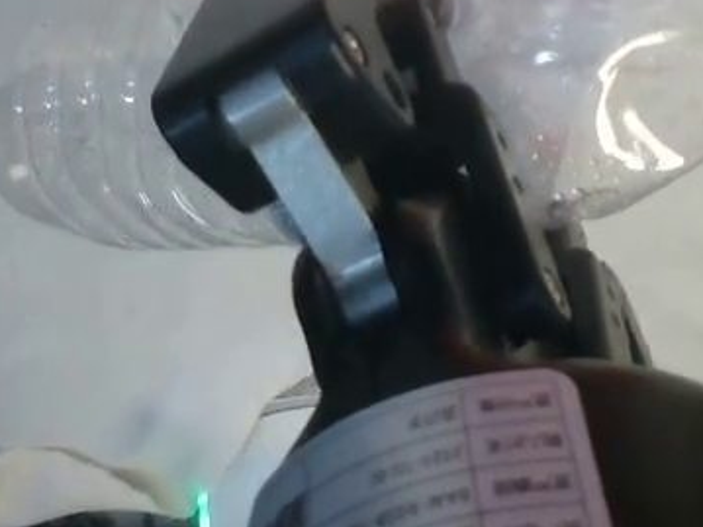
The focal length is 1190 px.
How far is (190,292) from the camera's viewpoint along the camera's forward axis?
682mm

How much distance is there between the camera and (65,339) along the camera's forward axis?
70.4cm

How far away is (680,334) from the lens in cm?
78.3

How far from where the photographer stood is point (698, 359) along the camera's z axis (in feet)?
2.667

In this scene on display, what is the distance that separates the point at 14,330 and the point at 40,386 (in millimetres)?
63

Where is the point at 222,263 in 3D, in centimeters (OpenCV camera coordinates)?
(-7.2, 0.0, 66.5)

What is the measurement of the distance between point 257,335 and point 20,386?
153 millimetres

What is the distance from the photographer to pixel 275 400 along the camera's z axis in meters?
0.779

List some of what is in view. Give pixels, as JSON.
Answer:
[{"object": "bottle", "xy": [631, 49]}]

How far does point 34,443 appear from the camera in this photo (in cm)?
79.4

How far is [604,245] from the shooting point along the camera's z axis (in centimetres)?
69.5

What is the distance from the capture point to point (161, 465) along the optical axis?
0.829m

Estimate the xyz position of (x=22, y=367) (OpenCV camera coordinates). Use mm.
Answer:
(-201, 63, 721)
